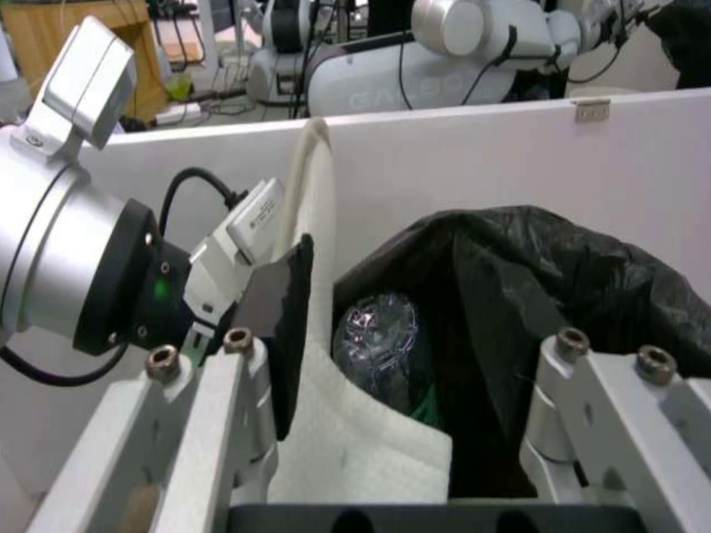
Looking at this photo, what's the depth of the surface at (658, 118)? 18.3 in
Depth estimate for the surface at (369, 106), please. 33.1 in
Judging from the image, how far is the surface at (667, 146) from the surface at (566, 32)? 17.4 in
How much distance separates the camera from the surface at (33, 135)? 6.7 in
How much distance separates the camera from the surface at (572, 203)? 19.4 in
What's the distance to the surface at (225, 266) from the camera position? 8.4 in
